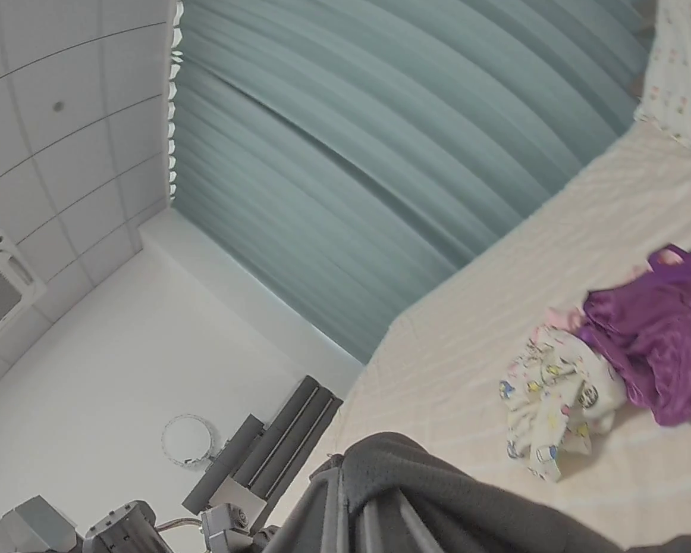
The spot at (x=612, y=174) or the spot at (x=115, y=461), which one's closer? spot at (x=612, y=174)
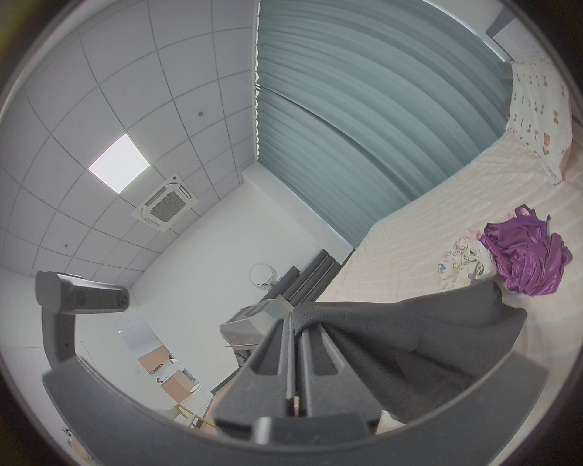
The spot at (x=202, y=259) or the spot at (x=210, y=147), which one's closer? spot at (x=210, y=147)
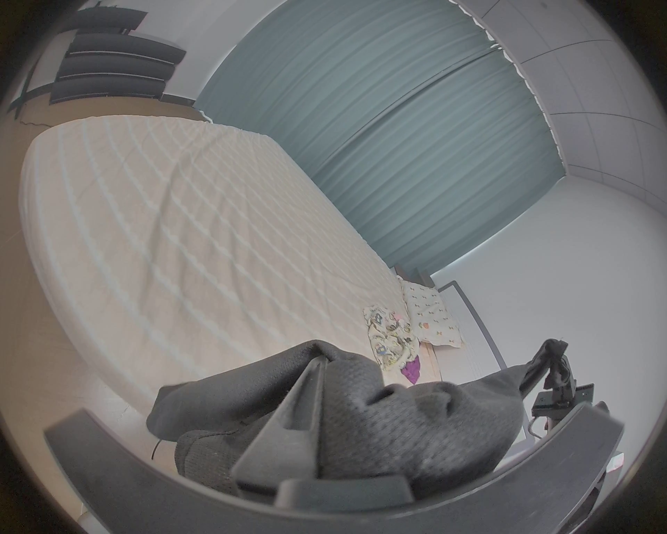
The spot at (x=443, y=180) or the spot at (x=369, y=291), which one's closer? spot at (x=369, y=291)
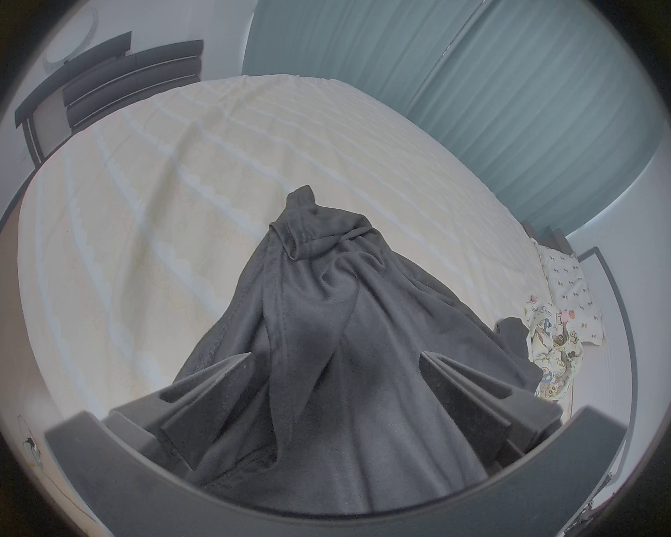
The spot at (x=410, y=155) or the spot at (x=378, y=257), which one's closer? spot at (x=378, y=257)
